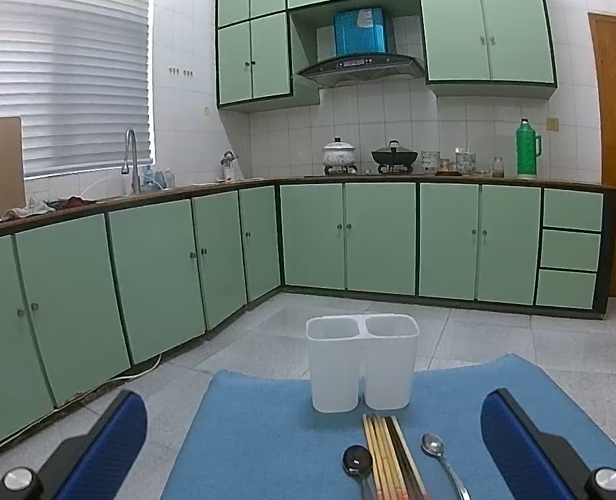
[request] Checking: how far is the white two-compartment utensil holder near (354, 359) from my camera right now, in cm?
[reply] That's 52.0 centimeters.
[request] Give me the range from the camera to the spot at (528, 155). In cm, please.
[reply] Maybe 204.6 centimeters.
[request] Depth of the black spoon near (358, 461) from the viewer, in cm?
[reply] I'd estimate 42.4 centimeters.
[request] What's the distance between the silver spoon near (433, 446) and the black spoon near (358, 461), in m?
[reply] 0.099 meters
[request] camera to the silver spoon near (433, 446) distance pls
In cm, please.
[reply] Somewhere near 44.3 centimeters.
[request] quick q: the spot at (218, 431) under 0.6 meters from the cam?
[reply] Yes.
